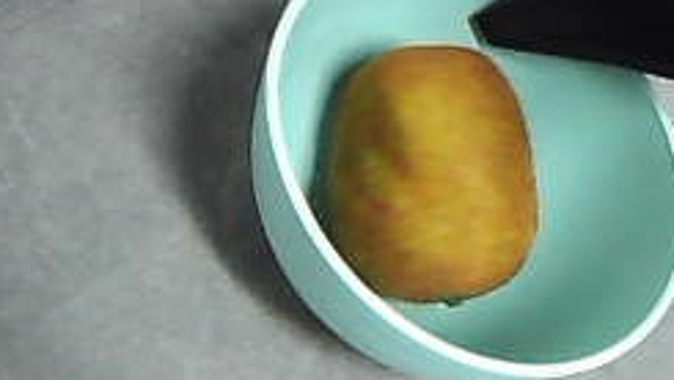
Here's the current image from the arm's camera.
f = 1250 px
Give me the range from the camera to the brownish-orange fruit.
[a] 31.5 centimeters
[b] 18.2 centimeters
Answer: a
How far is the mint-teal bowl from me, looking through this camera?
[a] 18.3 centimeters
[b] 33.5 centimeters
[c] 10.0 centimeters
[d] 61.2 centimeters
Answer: b
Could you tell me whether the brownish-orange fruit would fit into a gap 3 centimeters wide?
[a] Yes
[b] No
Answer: b
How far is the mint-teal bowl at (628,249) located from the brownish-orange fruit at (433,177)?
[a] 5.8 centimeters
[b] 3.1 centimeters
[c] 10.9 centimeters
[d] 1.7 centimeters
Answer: a
